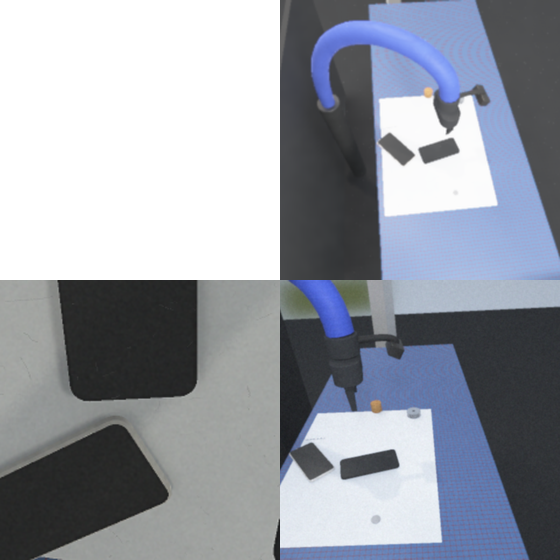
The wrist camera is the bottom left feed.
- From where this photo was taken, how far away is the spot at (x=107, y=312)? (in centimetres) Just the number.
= 30.3
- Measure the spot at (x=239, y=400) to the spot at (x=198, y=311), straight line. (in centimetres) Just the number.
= 6.2
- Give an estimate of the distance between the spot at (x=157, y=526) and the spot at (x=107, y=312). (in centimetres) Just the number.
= 16.0
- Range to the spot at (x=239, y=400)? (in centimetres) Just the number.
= 34.3
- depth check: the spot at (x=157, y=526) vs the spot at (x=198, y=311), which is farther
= spot at (x=157, y=526)
